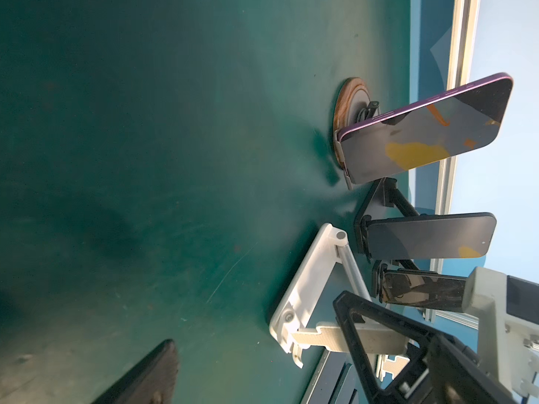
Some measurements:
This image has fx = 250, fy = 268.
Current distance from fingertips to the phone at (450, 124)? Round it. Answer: 20 centimeters.
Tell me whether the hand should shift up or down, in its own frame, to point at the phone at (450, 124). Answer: Up.
